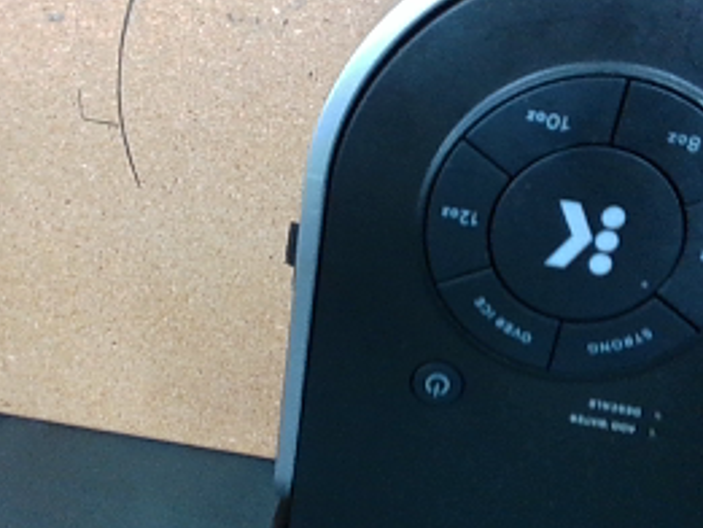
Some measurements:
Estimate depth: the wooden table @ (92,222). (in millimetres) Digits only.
538

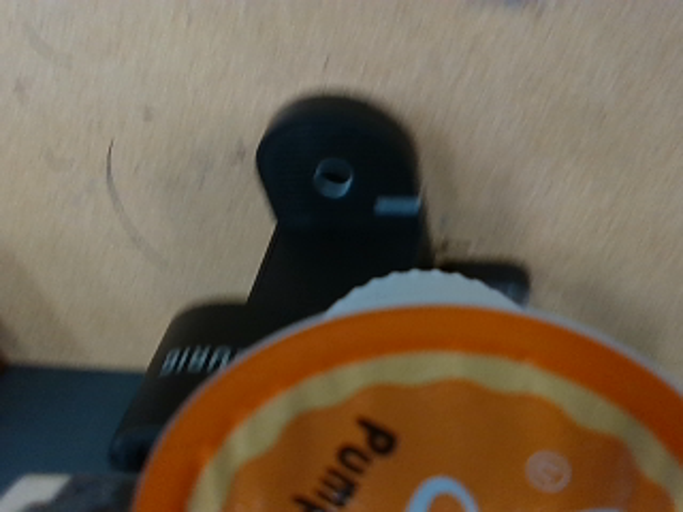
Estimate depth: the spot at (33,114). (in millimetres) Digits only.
530

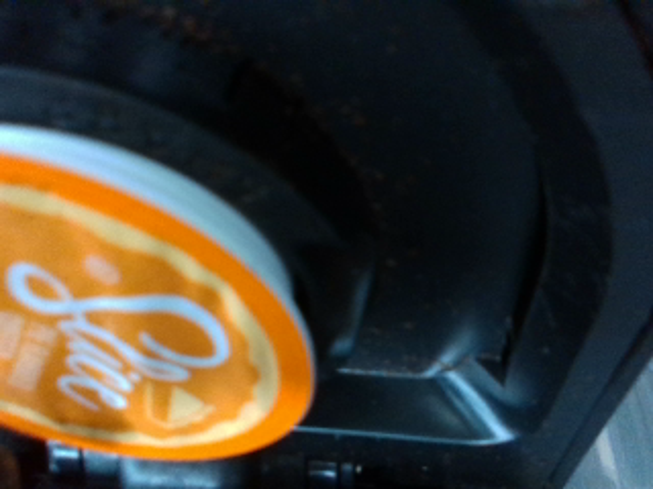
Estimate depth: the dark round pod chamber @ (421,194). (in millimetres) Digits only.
64

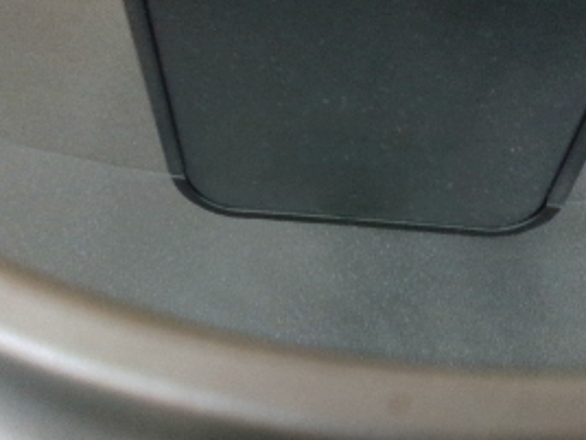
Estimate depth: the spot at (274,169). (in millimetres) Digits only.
198

